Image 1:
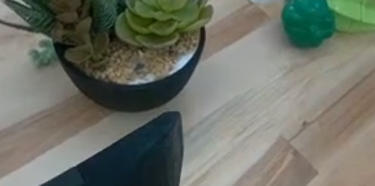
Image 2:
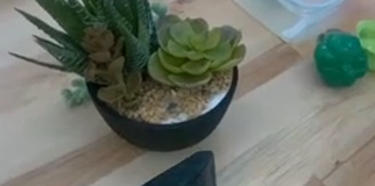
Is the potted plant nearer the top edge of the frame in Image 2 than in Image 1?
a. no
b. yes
a
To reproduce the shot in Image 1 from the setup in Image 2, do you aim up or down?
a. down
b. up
a
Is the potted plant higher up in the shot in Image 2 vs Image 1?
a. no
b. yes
a
